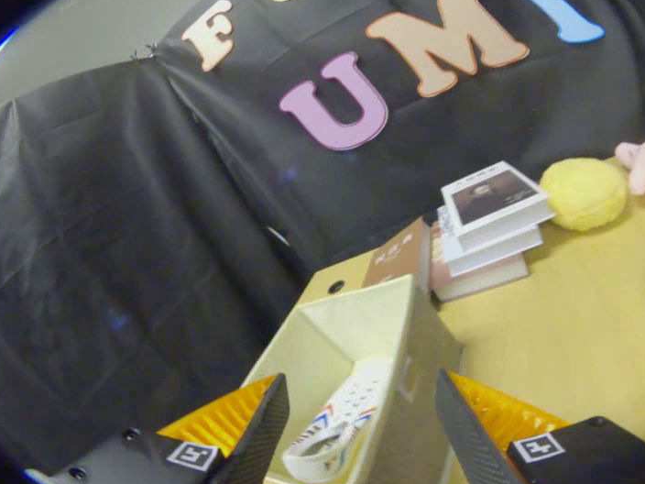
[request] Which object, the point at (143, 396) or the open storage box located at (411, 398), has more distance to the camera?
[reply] the point at (143, 396)
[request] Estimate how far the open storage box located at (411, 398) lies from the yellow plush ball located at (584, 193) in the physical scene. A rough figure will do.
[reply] around 0.46 m
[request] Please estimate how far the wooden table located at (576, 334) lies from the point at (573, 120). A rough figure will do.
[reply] around 0.74 m
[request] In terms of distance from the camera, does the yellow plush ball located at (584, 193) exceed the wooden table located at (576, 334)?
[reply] yes
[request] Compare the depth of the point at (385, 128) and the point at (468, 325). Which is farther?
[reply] the point at (385, 128)
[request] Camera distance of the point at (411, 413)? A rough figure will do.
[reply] around 0.21 m
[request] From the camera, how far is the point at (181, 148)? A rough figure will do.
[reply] around 1.02 m
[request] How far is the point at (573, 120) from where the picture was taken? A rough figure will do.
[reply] around 0.57 m
